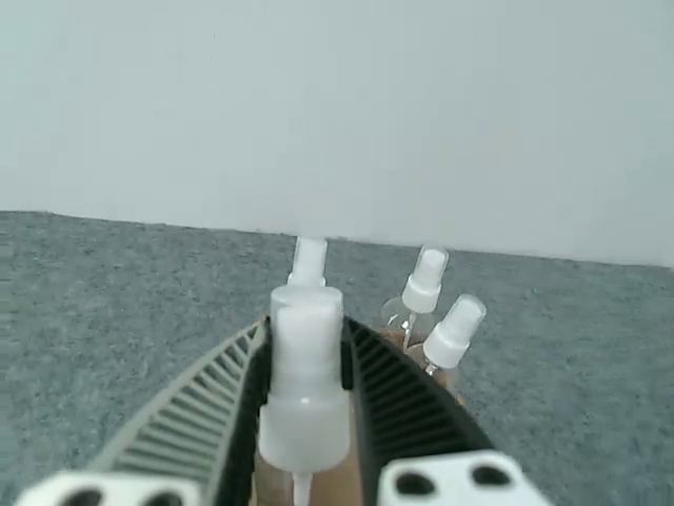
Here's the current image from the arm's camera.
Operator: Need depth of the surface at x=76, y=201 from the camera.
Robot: 19.9 inches
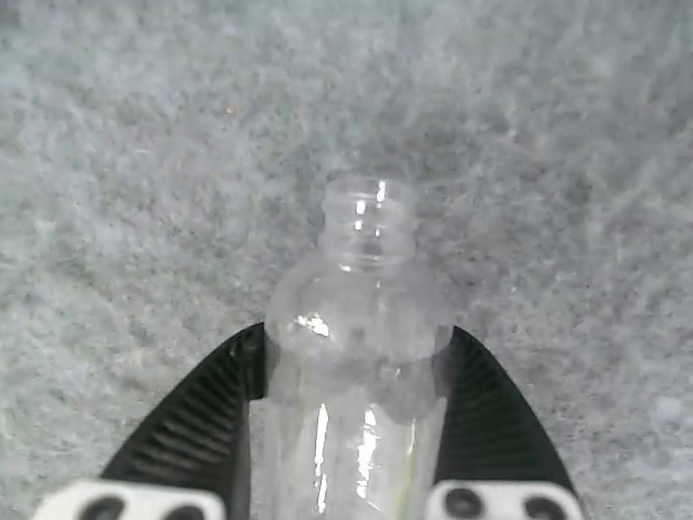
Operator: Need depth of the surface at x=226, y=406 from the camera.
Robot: 3.8 inches
